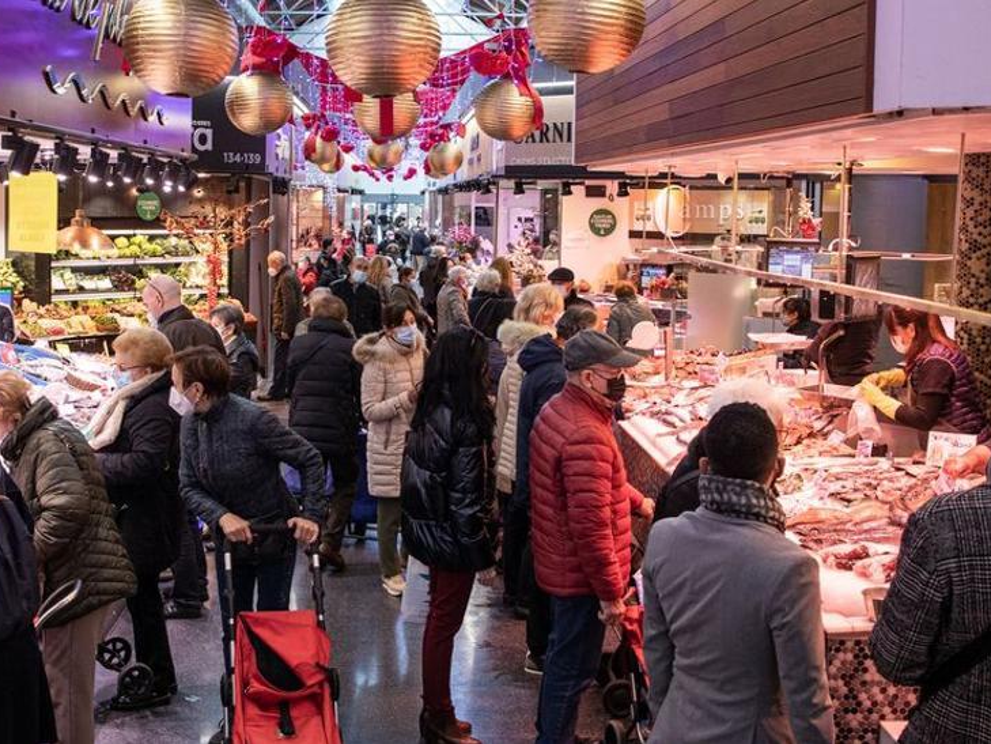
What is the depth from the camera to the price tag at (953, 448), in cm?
576.6
